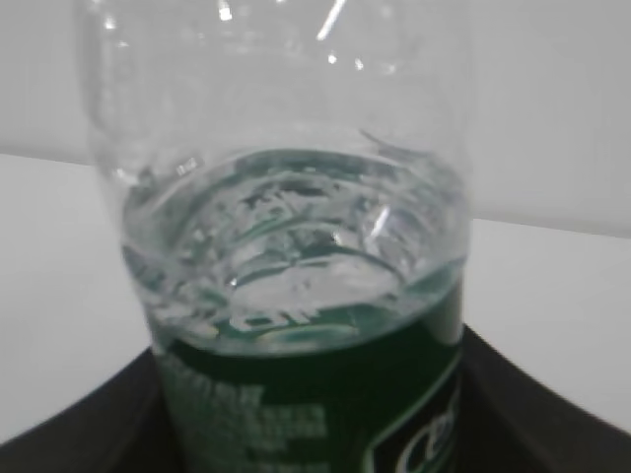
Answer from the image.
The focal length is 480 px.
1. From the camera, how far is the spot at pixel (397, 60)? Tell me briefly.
I'd say 0.397 metres.
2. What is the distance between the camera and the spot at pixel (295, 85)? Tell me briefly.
I'd say 0.425 metres.
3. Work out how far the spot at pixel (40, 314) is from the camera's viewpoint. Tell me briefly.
It's roughly 0.345 metres from the lens.
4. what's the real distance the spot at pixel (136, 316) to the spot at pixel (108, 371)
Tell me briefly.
Just about 0.051 metres.
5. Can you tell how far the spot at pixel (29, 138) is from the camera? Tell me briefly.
I'd say 0.590 metres.
